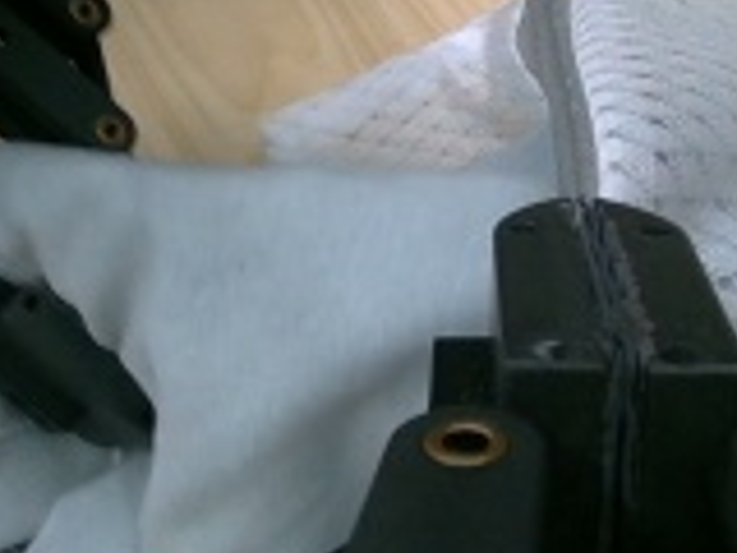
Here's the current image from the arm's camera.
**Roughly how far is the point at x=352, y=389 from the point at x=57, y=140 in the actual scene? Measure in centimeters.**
around 8.1 cm

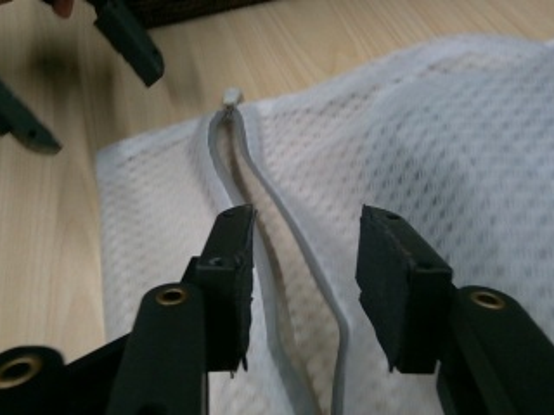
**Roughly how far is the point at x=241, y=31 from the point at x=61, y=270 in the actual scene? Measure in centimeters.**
around 19.6 cm

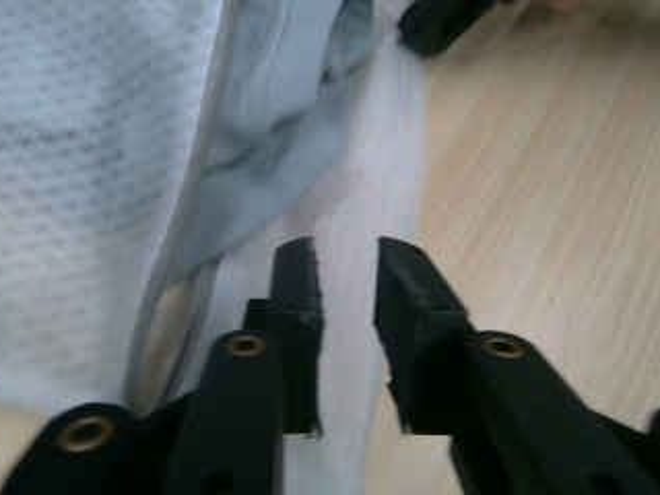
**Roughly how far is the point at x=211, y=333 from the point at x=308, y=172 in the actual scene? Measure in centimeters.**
around 7.7 cm

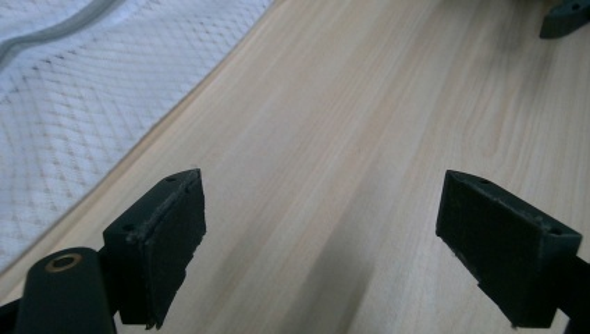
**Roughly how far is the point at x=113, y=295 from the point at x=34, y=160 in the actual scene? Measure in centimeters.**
around 10.8 cm

